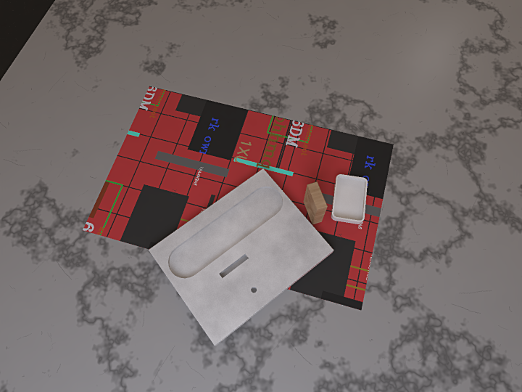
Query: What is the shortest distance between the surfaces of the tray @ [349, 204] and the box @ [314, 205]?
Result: About 0.015 m.
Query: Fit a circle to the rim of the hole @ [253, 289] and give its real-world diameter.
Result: About 0.007 m.
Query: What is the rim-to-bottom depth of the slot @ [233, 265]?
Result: About 0.010 m.
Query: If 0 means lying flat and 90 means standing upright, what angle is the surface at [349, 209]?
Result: About 0°.
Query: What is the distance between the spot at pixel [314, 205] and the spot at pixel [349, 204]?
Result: About 0.081 m.
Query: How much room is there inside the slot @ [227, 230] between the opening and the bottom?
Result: About 0.006 m.
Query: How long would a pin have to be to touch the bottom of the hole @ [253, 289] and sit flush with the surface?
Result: About 0.008 m.
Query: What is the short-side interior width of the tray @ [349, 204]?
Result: About 0.040 m.
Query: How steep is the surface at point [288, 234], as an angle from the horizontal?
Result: About 0°.
